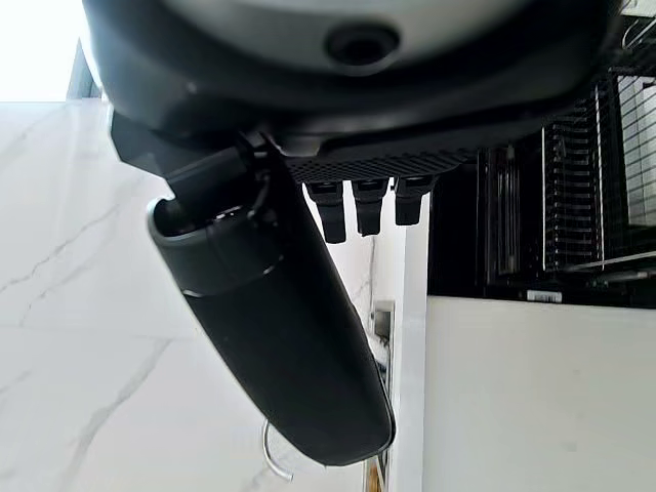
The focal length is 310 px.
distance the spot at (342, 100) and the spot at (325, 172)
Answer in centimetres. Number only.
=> 4.4
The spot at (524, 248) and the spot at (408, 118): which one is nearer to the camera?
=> spot at (408, 118)
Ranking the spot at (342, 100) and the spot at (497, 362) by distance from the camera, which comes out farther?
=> spot at (497, 362)
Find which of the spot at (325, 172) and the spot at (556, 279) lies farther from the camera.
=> spot at (556, 279)
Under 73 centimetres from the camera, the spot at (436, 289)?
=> Yes
